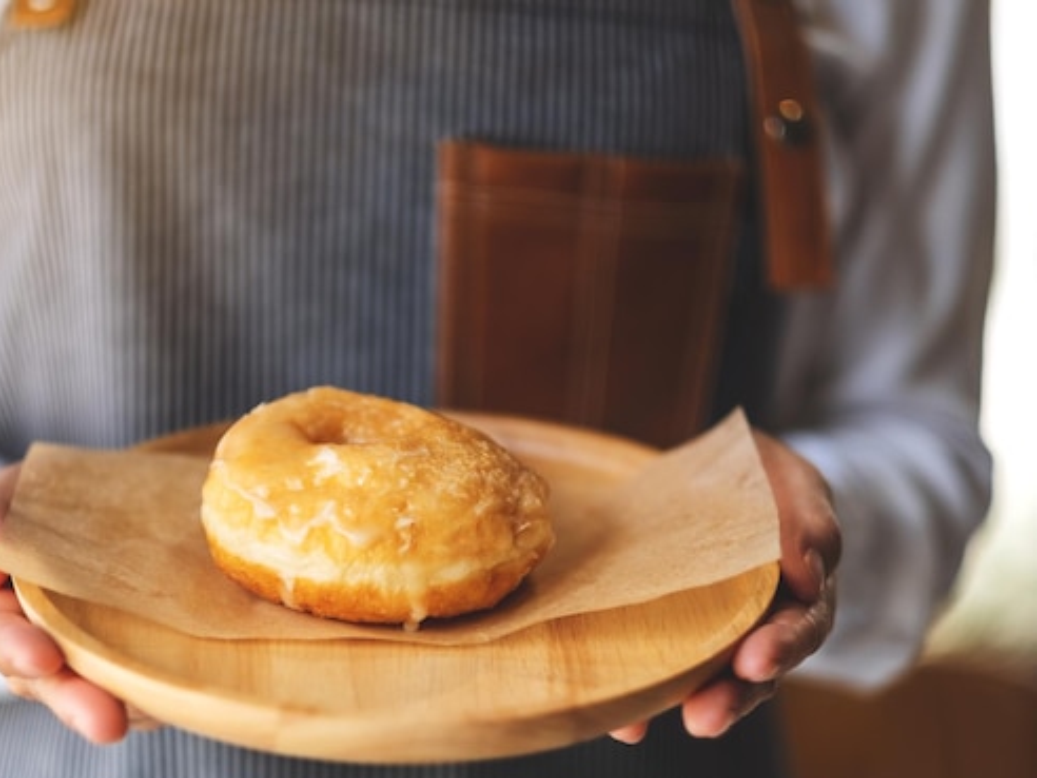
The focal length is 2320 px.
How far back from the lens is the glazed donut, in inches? 25.6 in
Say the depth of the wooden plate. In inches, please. 23.8 in
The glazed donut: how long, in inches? 3.9 in
